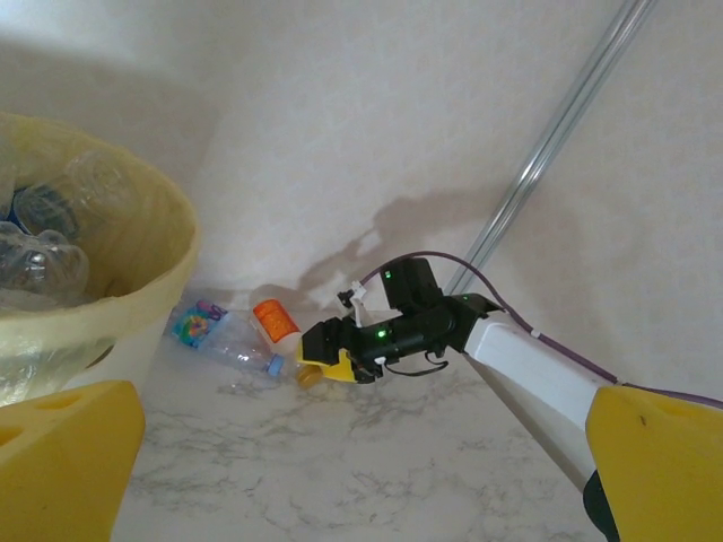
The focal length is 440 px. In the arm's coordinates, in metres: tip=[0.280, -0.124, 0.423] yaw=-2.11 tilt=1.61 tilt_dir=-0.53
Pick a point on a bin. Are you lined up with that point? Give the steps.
Bin: at (141, 259)
Where the gripper would land if it went straight down: below the image
Error right in the image: about -0.143 m
Error up in the image: about 0.286 m
Image right, in the arm's axes = (cos(yaw), sin(yaw)) = (cos(-2.11), sin(-2.11)) = (-0.513, -0.858)
Image up, in the arm's axes = (-sin(yaw), cos(yaw)) = (0.858, -0.513)
Move = error right * image right + error up * image up = -0.143 * (-0.513, -0.858) + 0.286 * (0.858, -0.513) = (0.319, -0.024) m
Goal = tip + move = (0.280, -0.124) + (0.319, -0.024) = (0.599, -0.148) m
Distance to move = sqrt(0.319^2 + (-0.024)^2) = 0.320 m
Lined up (within 0.02 m)? 0.320 >= 0.02, so no
